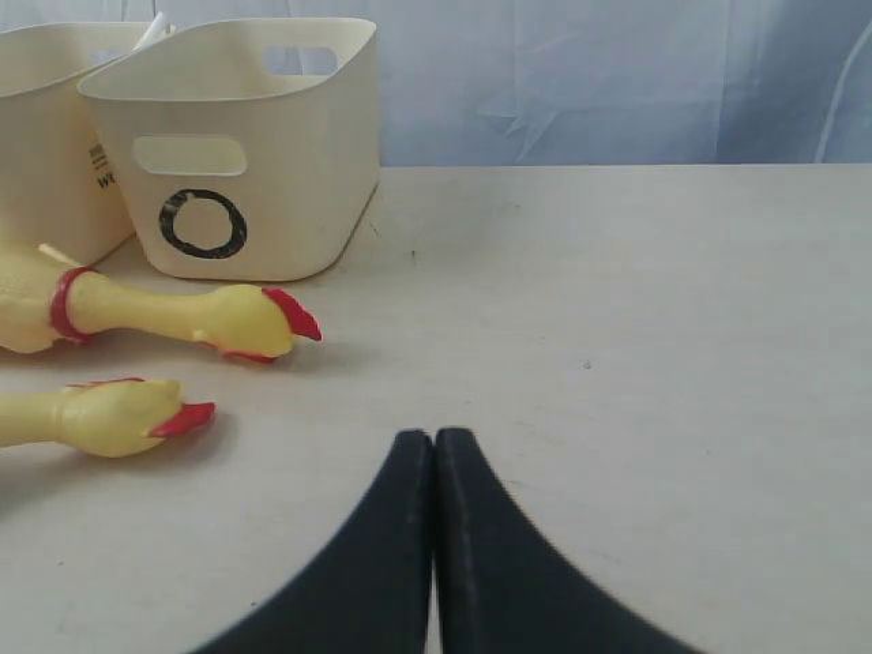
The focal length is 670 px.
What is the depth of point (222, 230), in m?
0.482
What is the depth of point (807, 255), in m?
0.509
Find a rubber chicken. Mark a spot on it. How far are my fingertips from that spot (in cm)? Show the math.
Where the fingertips would meet: pixel (431, 477), depth ≈ 12.0 cm
Rubber chicken: pixel (113, 418), depth ≈ 34.2 cm
Ahead = object depth − fingertip depth = 34.2 − 12.0 = 22.2 cm
Right of the fingertips ≈ -16.2 cm
Down from the fingertips ≈ 2.9 cm
Total distance = √(ahead² + right² + down²) = √(22.2² + (-16.2)² + 2.9²) = 27.6 cm
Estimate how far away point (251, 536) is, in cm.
32.1
